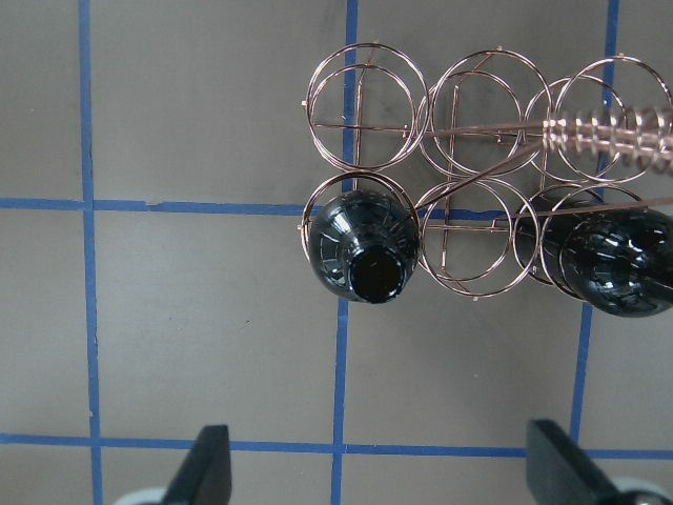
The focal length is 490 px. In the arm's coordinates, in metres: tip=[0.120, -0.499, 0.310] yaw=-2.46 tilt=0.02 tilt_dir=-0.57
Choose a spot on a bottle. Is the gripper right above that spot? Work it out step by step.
Bottle: pixel (361, 260)
Spot straight below the gripper: (354, 289)
Error right in the picture ≈ -0.003 m
Error up in the picture ≈ 0.052 m
Picture right, in the arm's axes = (cos(yaw), sin(yaw)) = (cos(-2.46), sin(-2.46)) = (-0.777, -0.630)
Picture up, in the arm's axes = (-sin(yaw), cos(yaw)) = (0.630, -0.777)
Move = error right × picture right + error up × picture up = -0.003 × (-0.777, -0.630) + 0.052 × (0.630, -0.777) = (0.035, -0.039) m
Goal = tip + move = (0.120, -0.499) + (0.035, -0.039) = (0.155, -0.538) m
Length of the move = √(0.035² + (-0.039)²) = 0.052 m
Lined up (within 0.02 m)? 0.052 ≥ 0.02, so no
